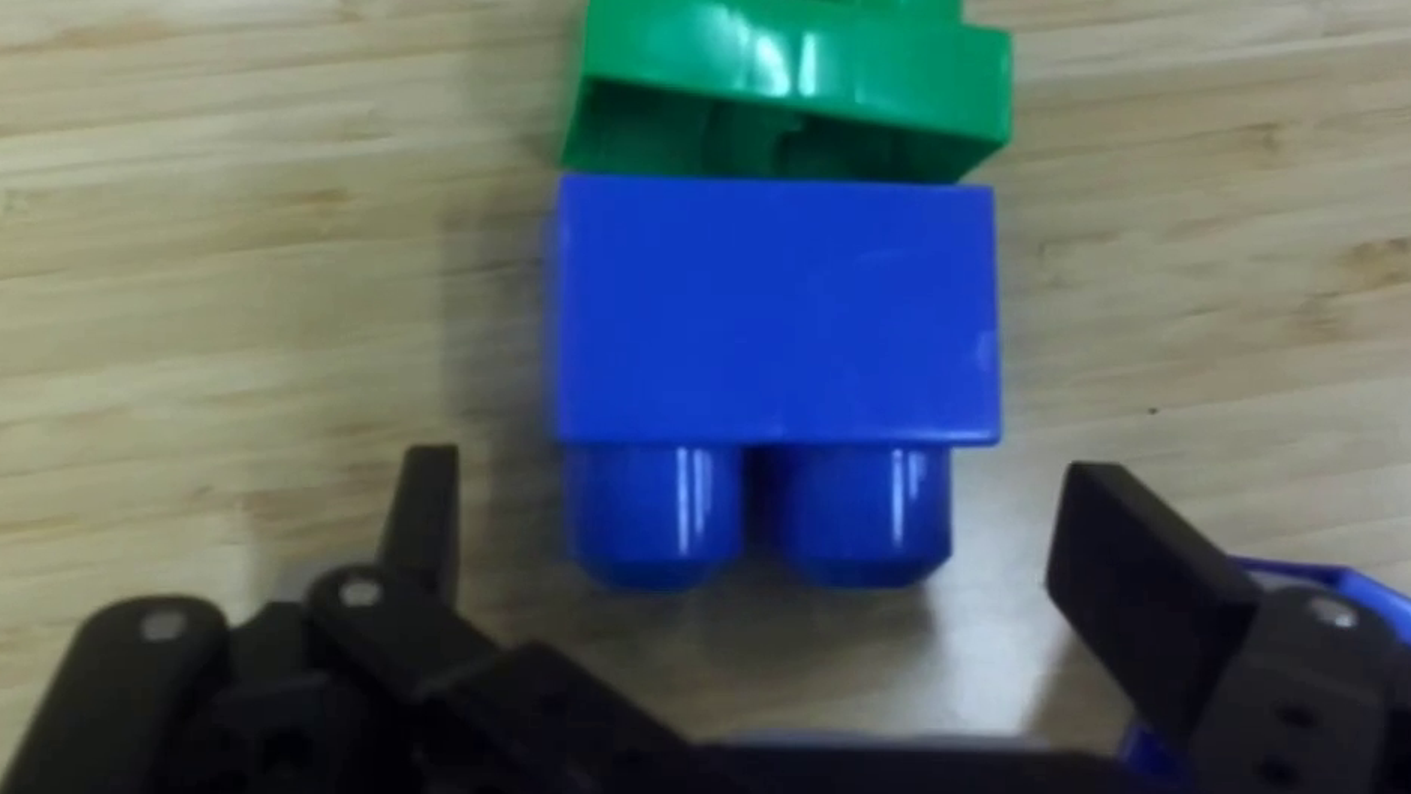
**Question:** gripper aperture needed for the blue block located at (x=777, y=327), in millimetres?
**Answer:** ~63 millimetres

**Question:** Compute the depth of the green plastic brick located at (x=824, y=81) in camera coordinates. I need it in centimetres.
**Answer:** ~15.4 centimetres

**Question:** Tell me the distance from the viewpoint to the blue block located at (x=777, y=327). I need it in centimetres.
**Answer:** ~15.2 centimetres

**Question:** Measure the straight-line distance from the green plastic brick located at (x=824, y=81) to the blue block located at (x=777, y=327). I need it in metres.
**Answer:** ~0.035 metres

